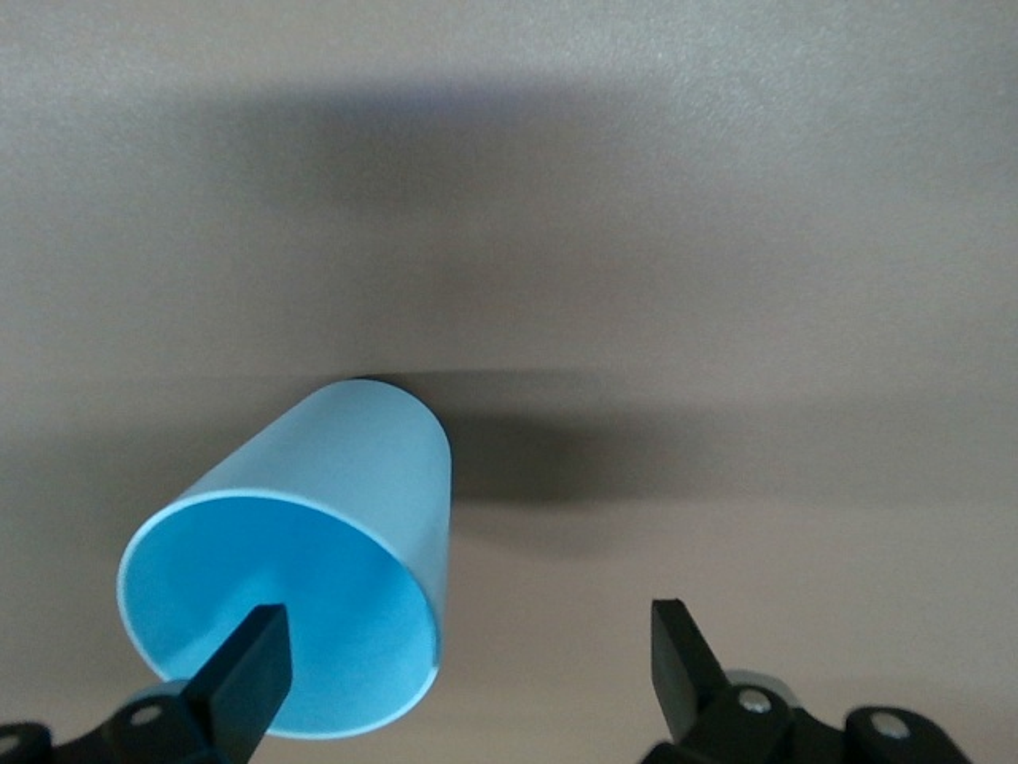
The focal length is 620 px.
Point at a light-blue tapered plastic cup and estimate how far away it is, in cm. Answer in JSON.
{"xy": [369, 494], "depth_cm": 14.6}
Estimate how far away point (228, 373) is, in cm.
21.1
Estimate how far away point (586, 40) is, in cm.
16.3
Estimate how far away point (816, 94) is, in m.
0.165
